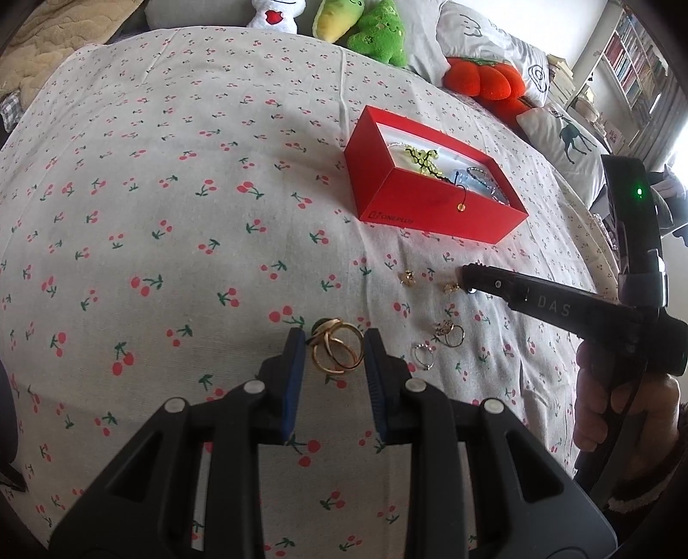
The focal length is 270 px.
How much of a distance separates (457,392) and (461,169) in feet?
0.72

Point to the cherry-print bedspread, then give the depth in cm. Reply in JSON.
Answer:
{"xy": [171, 193], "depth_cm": 14.5}

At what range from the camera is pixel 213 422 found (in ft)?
0.21

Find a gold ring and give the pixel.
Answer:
(336,351)

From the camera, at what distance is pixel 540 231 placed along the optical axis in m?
0.33

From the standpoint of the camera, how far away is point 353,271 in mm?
166

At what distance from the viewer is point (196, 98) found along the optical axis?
0.693 ft

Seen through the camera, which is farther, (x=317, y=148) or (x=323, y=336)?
(x=317, y=148)

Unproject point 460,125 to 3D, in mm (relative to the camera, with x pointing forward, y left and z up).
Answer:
(393, -236, 268)

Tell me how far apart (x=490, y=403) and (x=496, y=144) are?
1.864 ft

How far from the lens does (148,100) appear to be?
196 millimetres

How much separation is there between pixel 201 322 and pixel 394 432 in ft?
0.33

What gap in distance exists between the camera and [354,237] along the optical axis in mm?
182

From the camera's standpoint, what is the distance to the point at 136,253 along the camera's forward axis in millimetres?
121

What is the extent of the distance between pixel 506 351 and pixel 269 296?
0.19 m

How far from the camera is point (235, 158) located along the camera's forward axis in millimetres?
177

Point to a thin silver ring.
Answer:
(424,357)

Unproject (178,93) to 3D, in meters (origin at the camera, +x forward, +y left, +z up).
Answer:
(0.211, 0.174, 0.200)

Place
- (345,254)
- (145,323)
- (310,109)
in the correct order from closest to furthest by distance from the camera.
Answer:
1. (145,323)
2. (345,254)
3. (310,109)

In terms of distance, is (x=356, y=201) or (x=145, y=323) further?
(x=356, y=201)
